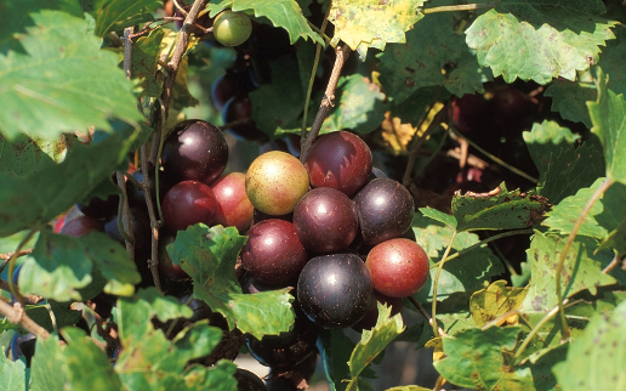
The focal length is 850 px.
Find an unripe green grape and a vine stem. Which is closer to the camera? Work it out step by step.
Unripe green grape: pixel (232, 28), depth ≈ 30.5 cm
Vine stem: pixel (568, 247), depth ≈ 24.6 cm
Compare the depths: 24.6 < 30.5
Closer to the camera: vine stem
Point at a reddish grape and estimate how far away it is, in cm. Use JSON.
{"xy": [325, 220], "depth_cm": 27.7}
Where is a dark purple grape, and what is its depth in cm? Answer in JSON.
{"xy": [335, 290], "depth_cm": 27.4}
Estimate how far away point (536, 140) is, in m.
0.35
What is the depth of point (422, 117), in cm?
37.6
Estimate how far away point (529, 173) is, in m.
0.36
